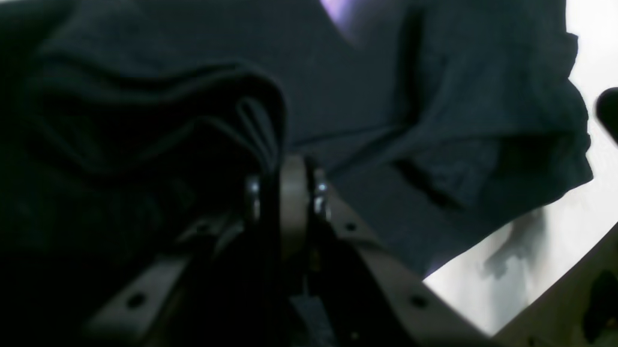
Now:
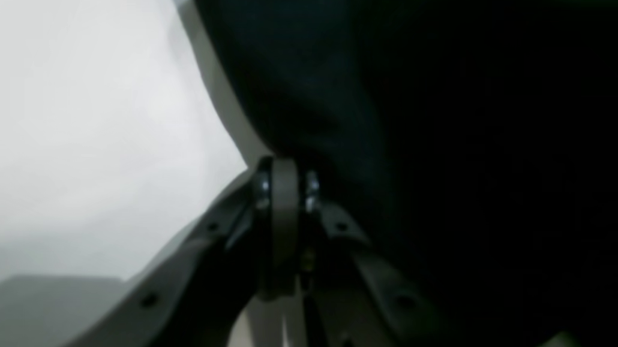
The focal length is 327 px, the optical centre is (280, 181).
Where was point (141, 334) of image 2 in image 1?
on the gripper
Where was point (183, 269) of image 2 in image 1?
on the gripper
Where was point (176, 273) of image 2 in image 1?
on the gripper
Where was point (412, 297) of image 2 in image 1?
on the gripper
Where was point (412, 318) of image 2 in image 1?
on the gripper
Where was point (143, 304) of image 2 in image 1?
on the gripper
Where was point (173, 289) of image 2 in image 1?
on the gripper
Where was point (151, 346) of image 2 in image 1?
on the gripper
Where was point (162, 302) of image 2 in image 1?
on the gripper
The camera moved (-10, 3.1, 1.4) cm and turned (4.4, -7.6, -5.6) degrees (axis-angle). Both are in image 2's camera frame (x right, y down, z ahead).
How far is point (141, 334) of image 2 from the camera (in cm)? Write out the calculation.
Same point in image 1: it moves with the camera, so can't triangulate
Estimated depth ≈ 5.5 cm
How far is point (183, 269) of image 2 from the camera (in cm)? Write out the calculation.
Same point in image 1: it moves with the camera, so can't triangulate
Estimated depth ≈ 7.2 cm
